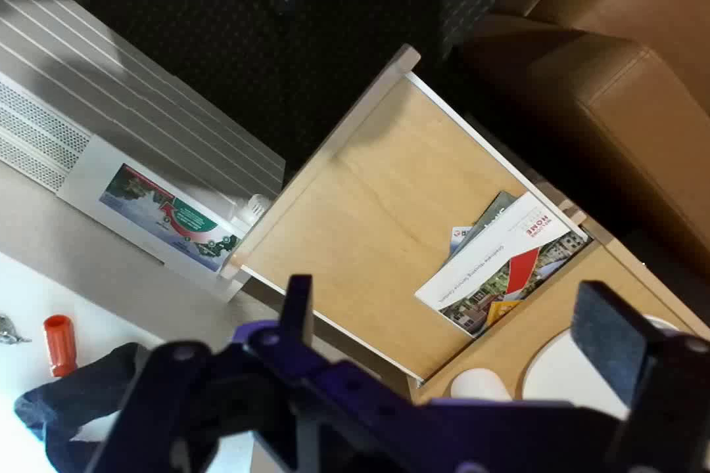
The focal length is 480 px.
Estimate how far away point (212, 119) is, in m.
1.013
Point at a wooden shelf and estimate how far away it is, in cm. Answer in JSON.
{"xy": [358, 198], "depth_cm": 65.5}
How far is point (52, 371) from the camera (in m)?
0.612
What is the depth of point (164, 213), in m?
0.732
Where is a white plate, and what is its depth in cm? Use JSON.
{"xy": [562, 377], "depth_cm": 76.6}
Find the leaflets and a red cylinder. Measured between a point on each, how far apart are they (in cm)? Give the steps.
Leaflets: pixel (503, 263), depth ≈ 71.1 cm
Red cylinder: pixel (61, 345), depth ≈ 59.2 cm
Offset in the image plane ≈ 58.5 cm
Depth offset = 71.1 - 59.2 = 11.9 cm
Straight-line distance = √(offset in the image plane² + depth offset²) = √(58.5² + 11.9²) = 59.7 cm
